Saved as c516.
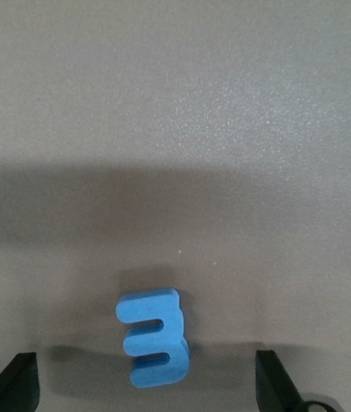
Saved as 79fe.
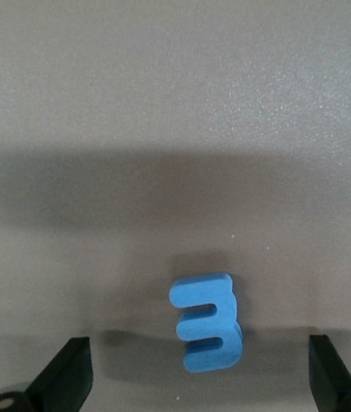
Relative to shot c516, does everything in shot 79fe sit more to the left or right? right
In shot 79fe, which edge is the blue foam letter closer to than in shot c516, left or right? right
